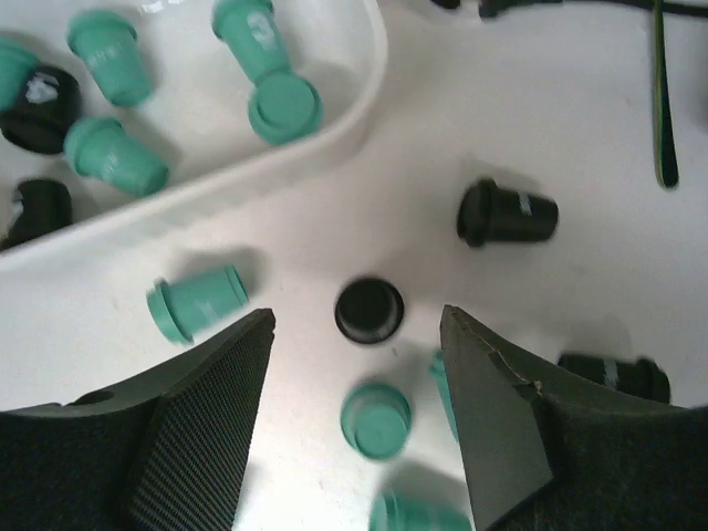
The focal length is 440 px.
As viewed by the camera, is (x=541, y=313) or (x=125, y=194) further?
(x=125, y=194)

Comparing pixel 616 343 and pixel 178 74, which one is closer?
pixel 616 343

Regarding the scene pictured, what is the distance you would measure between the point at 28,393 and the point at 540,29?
35.6 centimetres

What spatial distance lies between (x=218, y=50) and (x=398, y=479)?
0.862ft

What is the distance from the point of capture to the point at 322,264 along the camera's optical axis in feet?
0.783

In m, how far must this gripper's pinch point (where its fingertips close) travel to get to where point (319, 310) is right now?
0.088

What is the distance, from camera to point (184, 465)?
0.262 feet

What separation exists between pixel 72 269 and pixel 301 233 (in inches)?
5.27

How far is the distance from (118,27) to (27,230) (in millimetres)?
120

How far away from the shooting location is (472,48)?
250mm

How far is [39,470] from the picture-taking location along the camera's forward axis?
49mm

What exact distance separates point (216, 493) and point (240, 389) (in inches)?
1.05

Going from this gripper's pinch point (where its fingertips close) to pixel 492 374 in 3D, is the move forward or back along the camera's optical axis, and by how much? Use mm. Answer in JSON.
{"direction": "back", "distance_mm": 56}

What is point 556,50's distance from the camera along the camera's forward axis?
0.810 feet

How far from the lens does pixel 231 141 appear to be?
0.250 m

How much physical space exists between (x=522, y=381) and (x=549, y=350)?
161 mm

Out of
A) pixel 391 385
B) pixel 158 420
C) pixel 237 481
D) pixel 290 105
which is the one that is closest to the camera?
pixel 158 420

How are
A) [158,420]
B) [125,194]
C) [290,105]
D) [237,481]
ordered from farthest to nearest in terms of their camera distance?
[125,194]
[290,105]
[237,481]
[158,420]

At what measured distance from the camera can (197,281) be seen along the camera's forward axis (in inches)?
8.51

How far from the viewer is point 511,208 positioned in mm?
207

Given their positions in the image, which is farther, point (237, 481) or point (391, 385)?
point (391, 385)

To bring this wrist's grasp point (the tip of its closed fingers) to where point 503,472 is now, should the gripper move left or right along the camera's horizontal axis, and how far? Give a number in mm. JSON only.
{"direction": "right", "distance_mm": 35}

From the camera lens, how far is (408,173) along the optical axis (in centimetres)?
24.3

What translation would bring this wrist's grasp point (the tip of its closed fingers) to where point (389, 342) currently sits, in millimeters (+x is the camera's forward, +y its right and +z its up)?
(83, 23, -22)

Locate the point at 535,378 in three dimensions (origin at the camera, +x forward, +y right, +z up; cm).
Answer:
(8.5, 3.5, -2.2)

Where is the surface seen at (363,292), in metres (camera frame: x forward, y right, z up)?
(0.194, 0.003, -0.011)

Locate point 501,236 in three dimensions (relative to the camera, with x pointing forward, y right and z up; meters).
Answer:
(0.211, 0.070, 0.016)
